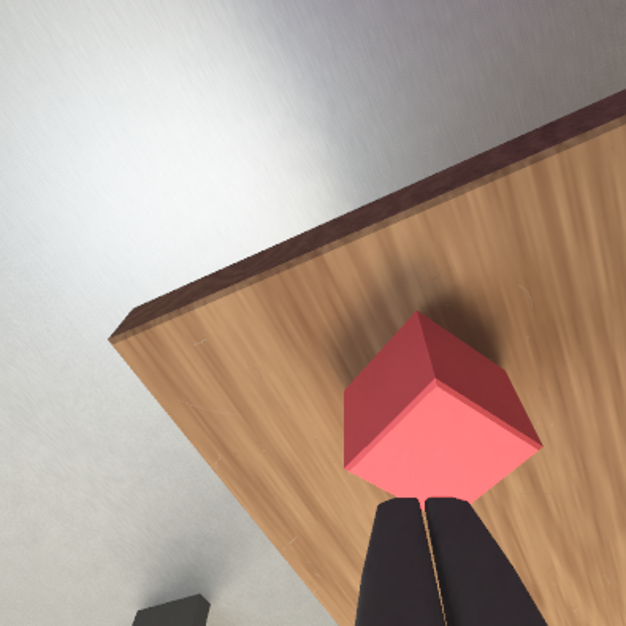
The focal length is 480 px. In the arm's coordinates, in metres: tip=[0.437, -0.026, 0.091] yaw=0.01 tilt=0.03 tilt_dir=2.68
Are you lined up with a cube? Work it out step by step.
Cube: pixel (435, 417)
Where the gripper would land: (385, 288)
Offset right in the image ≈ 0.012 m
Offset up in the image ≈ -0.021 m
Image right, in the arm's axes = (cos(yaw), sin(yaw)) = (cos(0.01), sin(0.01)) = (1.000, 0.010)
Image up, in the arm's axes = (-sin(yaw), cos(yaw)) = (-0.010, 1.000)
Move = offset right · image right + offset up · image up = 0.012 · (1.000, 0.010) + (-0.021) · (-0.010, 1.000) = (0.012, -0.021) m
Target = tip + move = (0.437, -0.026) + (0.012, -0.021) = (0.449, -0.047) m
Length of the move = √(0.012² + (-0.021)²) = 0.024 m
Lined up (within 0.02 m)? 0.024 ≥ 0.02, so no
